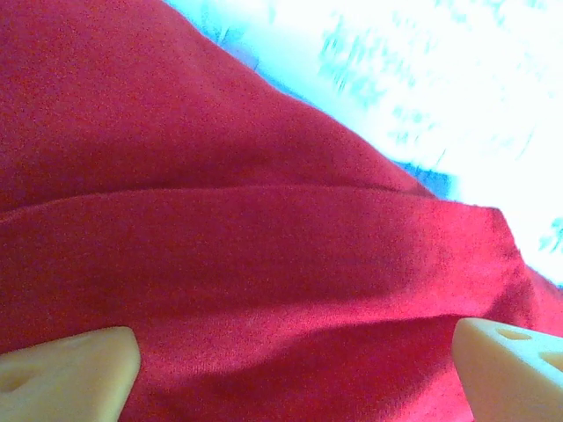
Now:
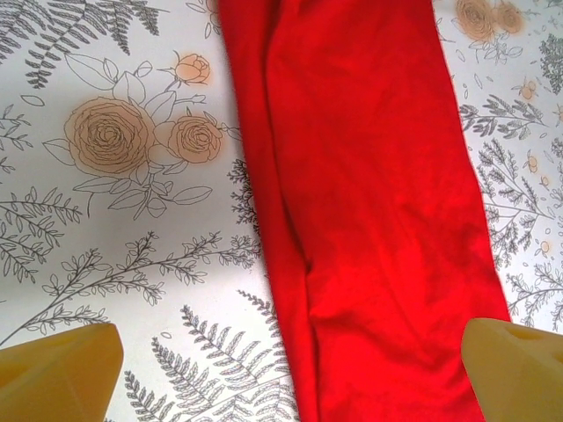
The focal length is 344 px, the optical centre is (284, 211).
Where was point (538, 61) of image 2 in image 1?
out of view
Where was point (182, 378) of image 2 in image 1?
out of view
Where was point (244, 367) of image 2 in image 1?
out of view
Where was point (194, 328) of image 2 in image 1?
out of view
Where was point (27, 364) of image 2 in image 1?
on the gripper
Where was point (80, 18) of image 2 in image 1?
out of view
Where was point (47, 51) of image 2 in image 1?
out of view
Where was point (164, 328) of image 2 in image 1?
out of view
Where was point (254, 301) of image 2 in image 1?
out of view
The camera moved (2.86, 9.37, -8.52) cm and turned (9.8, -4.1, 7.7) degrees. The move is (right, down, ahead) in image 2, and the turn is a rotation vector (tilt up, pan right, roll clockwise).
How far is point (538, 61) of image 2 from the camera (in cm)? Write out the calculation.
Same point in image 1: out of view, so can't triangulate
Depth ≈ 29.9 cm
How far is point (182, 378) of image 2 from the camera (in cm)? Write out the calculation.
Same point in image 1: out of view, so can't triangulate
Depth ≈ 16.4 cm
